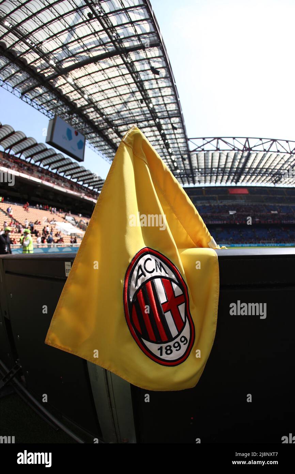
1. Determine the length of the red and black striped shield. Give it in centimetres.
~19.8 centimetres
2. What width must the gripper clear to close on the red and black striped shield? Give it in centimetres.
~10.7 centimetres
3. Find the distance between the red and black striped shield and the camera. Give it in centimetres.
~47.5 centimetres
